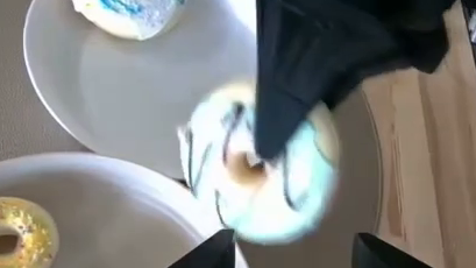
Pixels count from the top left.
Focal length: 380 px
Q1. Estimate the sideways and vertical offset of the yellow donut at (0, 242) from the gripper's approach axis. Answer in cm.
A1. 14.6 to the left; 3.7 down

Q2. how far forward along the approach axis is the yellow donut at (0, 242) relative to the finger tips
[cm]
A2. 7.1

